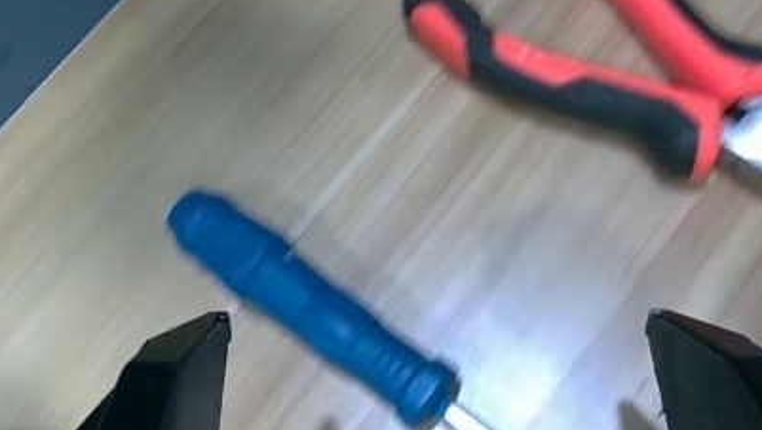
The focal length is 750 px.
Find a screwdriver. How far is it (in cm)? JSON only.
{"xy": [253, 259], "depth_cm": 19.2}
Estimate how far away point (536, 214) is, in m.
0.22
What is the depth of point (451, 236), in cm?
22.1
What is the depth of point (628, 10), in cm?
20.8
